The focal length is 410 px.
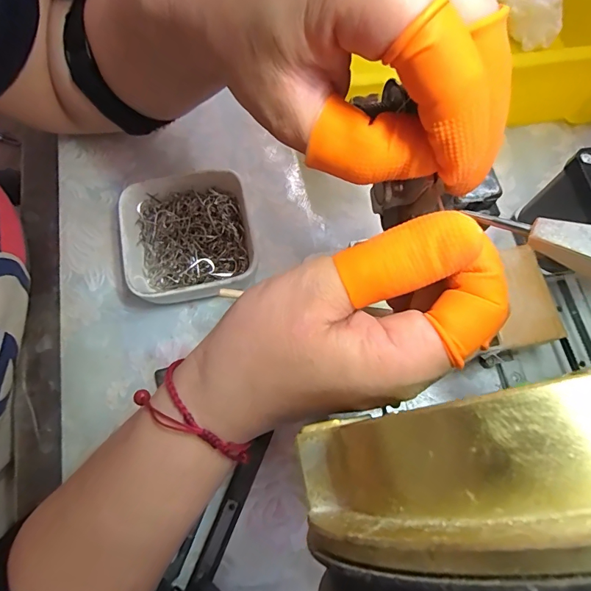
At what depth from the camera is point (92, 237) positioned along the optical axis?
11.24 inches

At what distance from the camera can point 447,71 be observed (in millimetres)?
96

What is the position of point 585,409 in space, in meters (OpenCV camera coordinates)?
(0.057, 0.022, 0.080)

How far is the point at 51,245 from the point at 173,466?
0.213 metres

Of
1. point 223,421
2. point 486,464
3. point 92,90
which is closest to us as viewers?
point 486,464

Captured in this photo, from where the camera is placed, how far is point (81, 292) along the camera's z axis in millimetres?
272

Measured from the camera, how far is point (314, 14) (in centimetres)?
10.1

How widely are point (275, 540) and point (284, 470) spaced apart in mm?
36

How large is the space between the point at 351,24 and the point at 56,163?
28.6cm

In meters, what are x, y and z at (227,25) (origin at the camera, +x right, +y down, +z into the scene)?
(-0.019, -0.077, 0.118)

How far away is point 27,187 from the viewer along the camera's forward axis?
0.297 metres

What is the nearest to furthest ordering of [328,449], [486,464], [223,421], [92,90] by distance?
1. [486,464]
2. [328,449]
3. [223,421]
4. [92,90]

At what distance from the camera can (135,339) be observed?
262 millimetres

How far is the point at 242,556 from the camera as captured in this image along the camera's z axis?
22.4 centimetres

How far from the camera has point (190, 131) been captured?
1.023ft

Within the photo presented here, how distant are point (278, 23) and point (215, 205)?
6.68 inches

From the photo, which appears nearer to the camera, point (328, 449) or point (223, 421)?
point (328, 449)

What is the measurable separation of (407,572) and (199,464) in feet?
0.307

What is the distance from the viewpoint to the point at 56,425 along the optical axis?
0.246m

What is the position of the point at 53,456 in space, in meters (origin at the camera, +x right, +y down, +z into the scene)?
(-0.141, 0.094, 0.239)

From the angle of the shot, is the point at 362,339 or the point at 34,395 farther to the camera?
the point at 34,395

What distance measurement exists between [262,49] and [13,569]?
7.86 inches

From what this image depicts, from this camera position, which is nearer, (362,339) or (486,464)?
(486,464)
